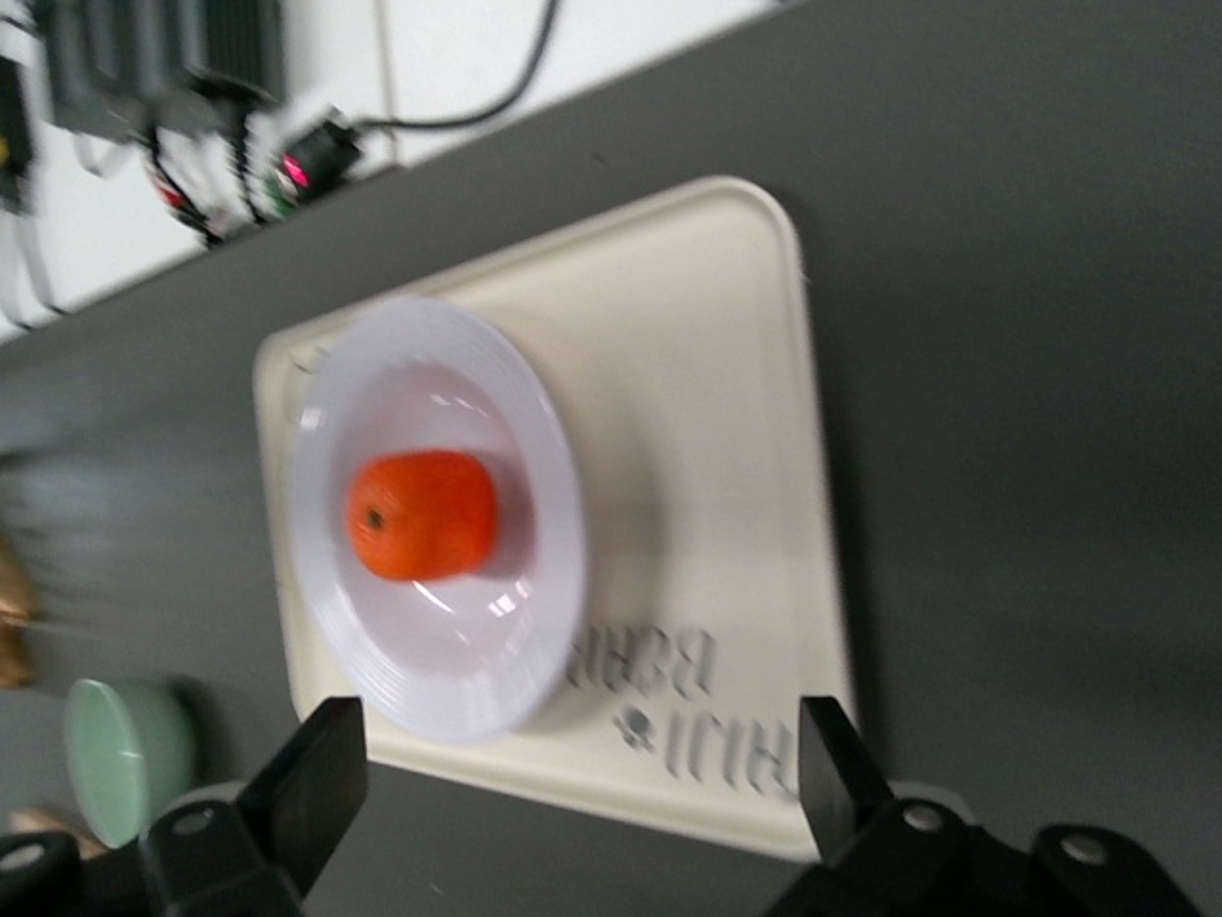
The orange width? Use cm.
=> 7.3 centimeters
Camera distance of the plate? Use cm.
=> 40.9 centimeters
